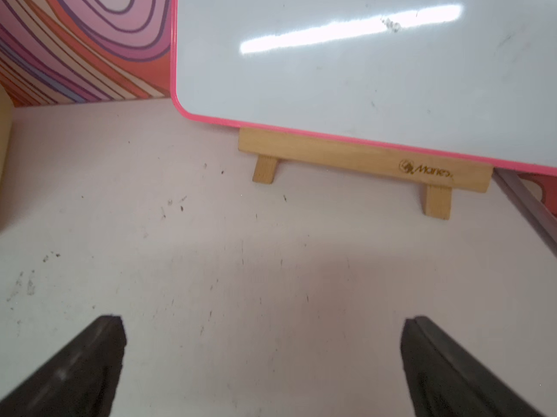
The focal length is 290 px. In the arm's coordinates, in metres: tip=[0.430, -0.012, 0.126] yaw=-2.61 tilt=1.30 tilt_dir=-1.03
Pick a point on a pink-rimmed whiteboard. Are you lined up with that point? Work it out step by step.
Pink-rimmed whiteboard: at (405, 23)
Going straight down, the gripper lands at: (272, 411)
Error right in the picture: about 0.100 m
Error up in the picture: about 0.190 m
Picture right, in the arm's axes = (cos(yaw), sin(yaw)) = (cos(-2.61), sin(-2.61)) = (-0.862, -0.507)
Picture up, in the arm's axes = (-sin(yaw), cos(yaw)) = (0.507, -0.862)
Move = error right * picture right + error up * picture up = 0.100 * (-0.862, -0.507) + 0.190 * (0.507, -0.862) = (0.010, -0.214) m
Target = tip + move = (0.430, -0.012) + (0.010, -0.214) = (0.440, -0.226) m
Length of the move = sqrt(0.010^2 + (-0.214)^2) = 0.214 m
Lined up (within 0.02 m)? 0.214 >= 0.02, so no
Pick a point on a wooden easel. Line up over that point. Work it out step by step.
Wooden easel: at (360, 161)
Going straight down, the gripper lands at: (272, 411)
Error right in the picture: about 0.072 m
Error up in the picture: about 0.140 m
Picture right, in the arm's axes = (cos(yaw), sin(yaw)) = (cos(-2.61), sin(-2.61)) = (-0.862, -0.507)
Picture up, in the arm's axes = (-sin(yaw), cos(yaw)) = (0.507, -0.862)
Move = error right * picture right + error up * picture up = 0.072 * (-0.862, -0.507) + 0.140 * (0.507, -0.862) = (0.009, -0.157) m
Target = tip + move = (0.430, -0.012) + (0.009, -0.157) = (0.439, -0.169) m
Length of the move = sqrt(0.009^2 + (-0.157)^2) = 0.157 m
Already lined up (within 0.02 m)? 0.157 >= 0.02, so no
